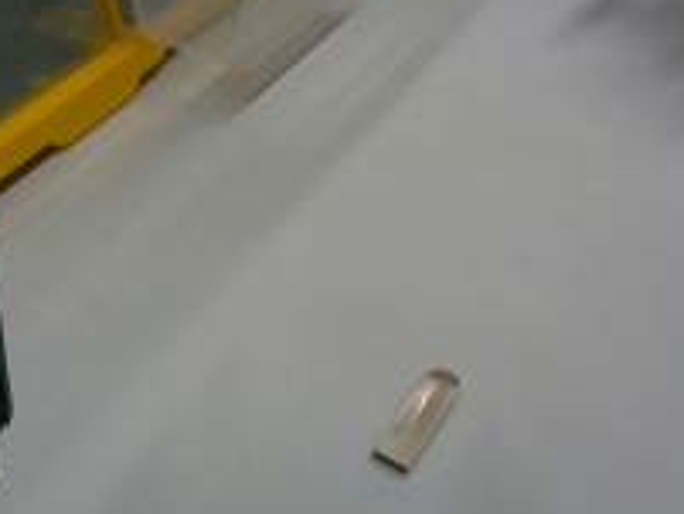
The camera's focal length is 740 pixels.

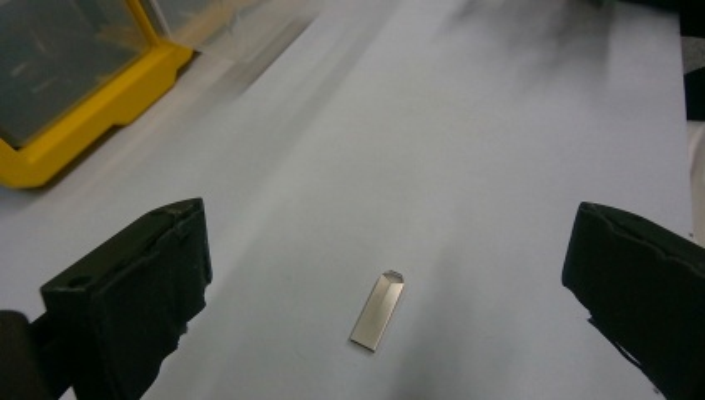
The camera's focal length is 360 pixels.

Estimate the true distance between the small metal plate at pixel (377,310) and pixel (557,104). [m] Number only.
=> 0.188
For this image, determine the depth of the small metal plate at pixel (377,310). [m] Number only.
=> 0.167
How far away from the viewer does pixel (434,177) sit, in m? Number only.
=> 0.212
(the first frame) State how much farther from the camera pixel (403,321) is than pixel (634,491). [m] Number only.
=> 0.047
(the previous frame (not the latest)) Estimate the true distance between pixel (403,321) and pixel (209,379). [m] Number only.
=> 0.071
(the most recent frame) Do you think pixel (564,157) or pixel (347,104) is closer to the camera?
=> pixel (564,157)
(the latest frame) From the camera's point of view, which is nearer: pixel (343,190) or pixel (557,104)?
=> pixel (343,190)
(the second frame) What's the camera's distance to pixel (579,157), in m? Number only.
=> 0.215
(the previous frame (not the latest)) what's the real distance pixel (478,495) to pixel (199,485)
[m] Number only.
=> 0.084
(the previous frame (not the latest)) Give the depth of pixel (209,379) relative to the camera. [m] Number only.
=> 0.251
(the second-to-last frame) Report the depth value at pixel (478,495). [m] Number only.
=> 0.220
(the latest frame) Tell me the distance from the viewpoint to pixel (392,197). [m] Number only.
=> 0.205
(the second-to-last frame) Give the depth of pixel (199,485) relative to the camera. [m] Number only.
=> 0.224
